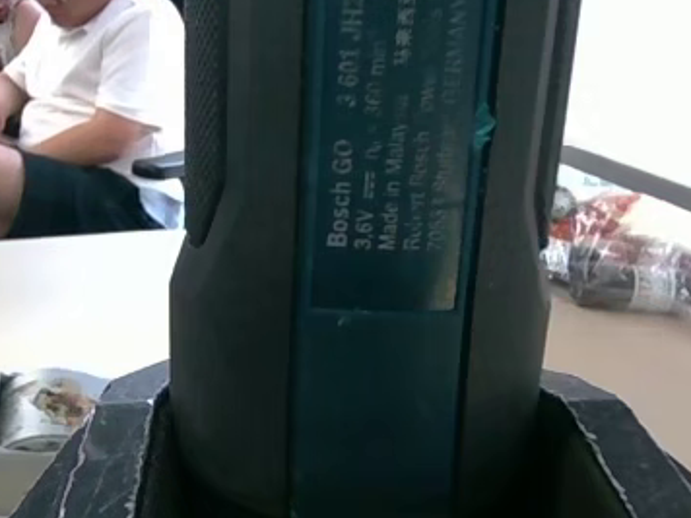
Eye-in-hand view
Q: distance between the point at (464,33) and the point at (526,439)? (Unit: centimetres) 3.8 centimetres
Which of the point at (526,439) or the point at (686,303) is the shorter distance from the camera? The point at (526,439)
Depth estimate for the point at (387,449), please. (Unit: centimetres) 6.6 centimetres
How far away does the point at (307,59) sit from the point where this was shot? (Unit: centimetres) 6.0 centimetres
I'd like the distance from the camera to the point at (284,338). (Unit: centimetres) 6.4 centimetres
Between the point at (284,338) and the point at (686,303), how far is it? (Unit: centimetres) 65.3 centimetres
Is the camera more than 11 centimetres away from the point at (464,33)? No
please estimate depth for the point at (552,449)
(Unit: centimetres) 7.5 centimetres
